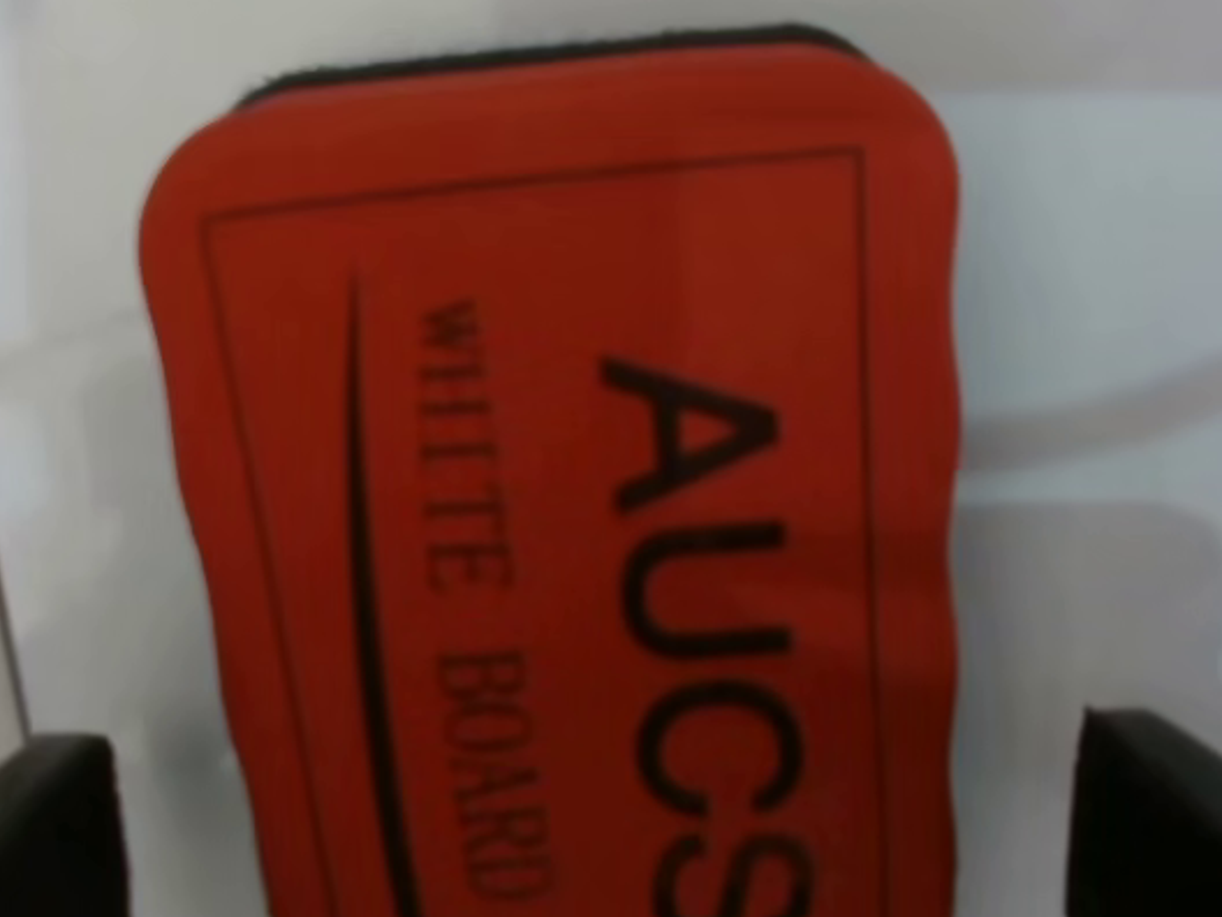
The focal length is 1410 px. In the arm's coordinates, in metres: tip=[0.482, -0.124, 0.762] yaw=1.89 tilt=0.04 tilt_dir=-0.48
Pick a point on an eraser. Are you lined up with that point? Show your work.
Eraser: at (551, 505)
Spot straight below the gripper: (585, 787)
Error right in the picture ≈ -0.003 m
Error up in the picture ≈ 0.028 m
Picture right, in the arm's axes = (cos(yaw), sin(yaw)) = (cos(1.89), sin(1.89)) = (-0.314, 0.949)
Picture up, in the arm's axes = (-sin(yaw), cos(yaw)) = (-0.949, -0.314)
Move = error right × picture right + error up × picture up = -0.003 × (-0.314, 0.949) + 0.028 × (-0.949, -0.314) = (-0.026, -0.012) m
Target = tip + move = (0.482, -0.124) + (-0.026, -0.012) = (0.456, -0.136) m
Distance to move = √((-0.026)² + (-0.012)²) = 0.029 m
Lined up (within 0.02 m)? 0.029 ≥ 0.02, so no
